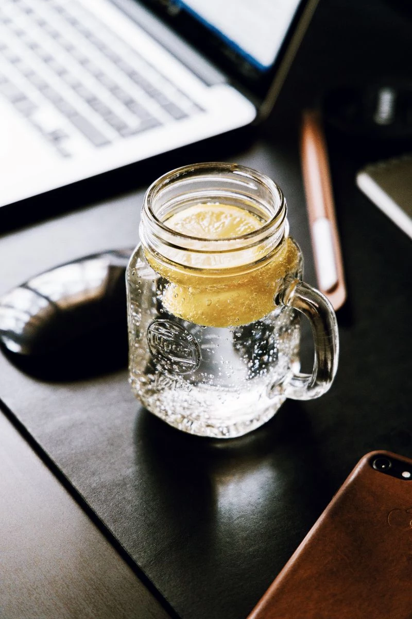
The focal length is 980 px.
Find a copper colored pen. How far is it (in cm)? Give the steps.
Position in the image: (321, 210)
Edge pixels: (308, 110), (334, 309)
Apparent span = √((334 - 308)² + (309 - 110)²) = 201 px
True span ≈ 13.2 cm
Distance from the camera = focal length × true span / apparent span = 980 × 13.2 / 201 = 64.4 cm
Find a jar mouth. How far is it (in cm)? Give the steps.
Position in the image: (210, 193)
Edge pixels: (142, 216), (285, 211)
Apparent span = √((285 - 142)² + (216 - 211)²) = 143 px
True span ≈ 7.0 cm
Distance from the camera = focal length × true span / apparent span = 980 × 7.0 / 143 = 48.0 cm
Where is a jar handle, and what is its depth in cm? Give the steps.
Position in the image: (321, 339)
Edge pixels: (308, 284), (316, 396)
Apparent span = √((316 - 308)² + (396 - 284)²) = 112 px
True span ≈ 5.5 cm
Distance from the camera = focal length × true span / apparent span = 980 × 5.5 / 112 = 48.1 cm
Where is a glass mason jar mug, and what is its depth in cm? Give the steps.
Position in the image: (220, 304)
Edge pixels: (206, 164), (237, 436)
Apparent span = √((237 - 206)² + (436 - 164)²) = 274 px
True span ≈ 13.6 cm
Distance from the camera = focal length × true span / apparent span = 980 × 13.6 / 274 = 48.6 cm
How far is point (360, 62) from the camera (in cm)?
86.1
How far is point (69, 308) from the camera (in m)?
0.54
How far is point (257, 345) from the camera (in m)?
0.49
